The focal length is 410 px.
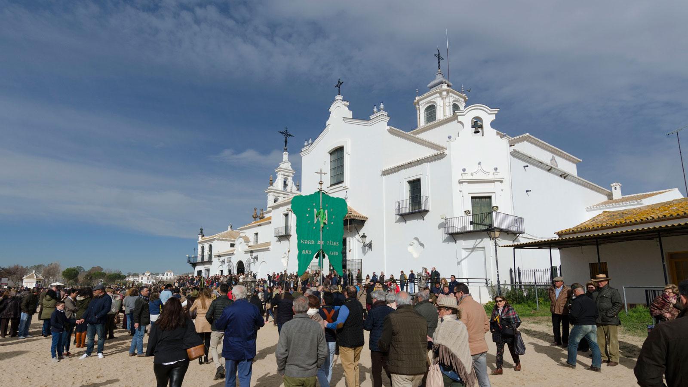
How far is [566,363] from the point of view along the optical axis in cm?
851

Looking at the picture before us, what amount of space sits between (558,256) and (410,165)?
971 cm

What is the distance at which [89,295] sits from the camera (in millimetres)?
10562

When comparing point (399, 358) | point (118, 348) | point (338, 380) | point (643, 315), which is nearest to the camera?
point (399, 358)

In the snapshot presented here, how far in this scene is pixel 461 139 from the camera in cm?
2244

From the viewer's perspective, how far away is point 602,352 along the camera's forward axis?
8891 mm

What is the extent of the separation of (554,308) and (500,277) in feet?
35.0

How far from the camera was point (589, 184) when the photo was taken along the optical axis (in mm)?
29156

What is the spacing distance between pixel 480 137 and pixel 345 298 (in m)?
16.9

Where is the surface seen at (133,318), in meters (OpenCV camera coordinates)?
(-5.02, 2.99, 9.75)

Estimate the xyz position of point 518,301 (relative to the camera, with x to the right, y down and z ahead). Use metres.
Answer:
(7.74, 4.79, 18.05)

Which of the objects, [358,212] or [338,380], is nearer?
[338,380]

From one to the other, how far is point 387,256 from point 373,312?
19.3 m

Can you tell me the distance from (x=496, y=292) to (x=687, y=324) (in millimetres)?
17654

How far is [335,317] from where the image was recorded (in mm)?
6684

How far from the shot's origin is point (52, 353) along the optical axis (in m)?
9.42

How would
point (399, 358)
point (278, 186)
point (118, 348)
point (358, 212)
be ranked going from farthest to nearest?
1. point (278, 186)
2. point (358, 212)
3. point (118, 348)
4. point (399, 358)

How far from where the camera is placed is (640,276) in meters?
16.2

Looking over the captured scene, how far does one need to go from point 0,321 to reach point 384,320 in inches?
624

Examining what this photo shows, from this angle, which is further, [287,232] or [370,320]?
[287,232]

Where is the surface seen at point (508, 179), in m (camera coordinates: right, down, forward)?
(8.81, -0.77, 21.78)

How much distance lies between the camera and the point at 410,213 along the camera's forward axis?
23562 mm
